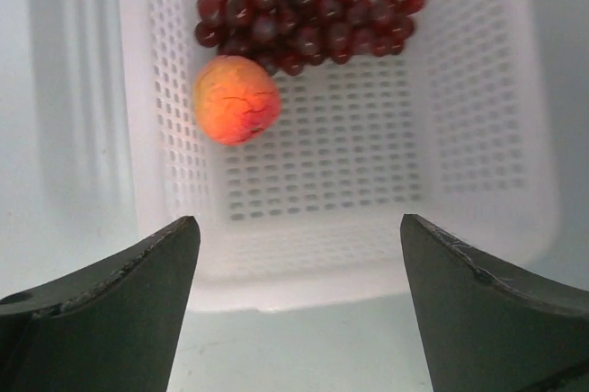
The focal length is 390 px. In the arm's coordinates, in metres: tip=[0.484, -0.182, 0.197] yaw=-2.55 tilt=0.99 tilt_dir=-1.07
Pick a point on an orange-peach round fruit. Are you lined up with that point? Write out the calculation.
Orange-peach round fruit: pixel (236, 100)
Where the gripper would land if it went straight down: (271, 223)
Gap right in the picture: about -0.029 m
Gap up in the picture: about 0.084 m
Picture right, in the arm's axes = (cos(yaw), sin(yaw)) = (cos(-2.55), sin(-2.55)) = (-0.830, -0.558)
Picture up, in the arm's axes = (-sin(yaw), cos(yaw)) = (0.558, -0.830)
Move = gap right * picture right + gap up * picture up = -0.029 * (-0.830, -0.558) + 0.084 * (0.558, -0.830) = (0.071, -0.054) m
New position = tip + move = (0.484, -0.182) + (0.071, -0.054) = (0.555, -0.236) m
Length of the move = sqrt(0.071^2 + (-0.054)^2) = 0.089 m
Lined up (within 0.02 m)? 0.089 >= 0.02, so no
